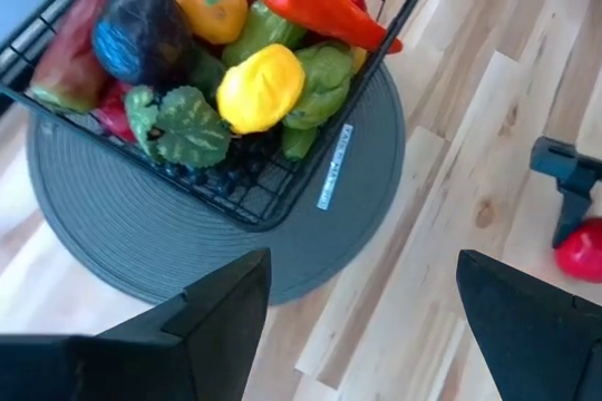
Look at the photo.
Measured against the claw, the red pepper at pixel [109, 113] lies left.
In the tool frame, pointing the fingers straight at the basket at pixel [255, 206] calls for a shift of 9.1 centimeters left and 6.6 centimeters down.
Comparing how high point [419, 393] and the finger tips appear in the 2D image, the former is lower.
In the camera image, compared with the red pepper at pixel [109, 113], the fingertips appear lower.
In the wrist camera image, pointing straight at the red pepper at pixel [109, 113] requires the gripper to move up.
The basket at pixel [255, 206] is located 25.6 centimeters from the end effector's fingertips.
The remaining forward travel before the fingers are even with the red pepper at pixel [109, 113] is 18.1 centimeters.
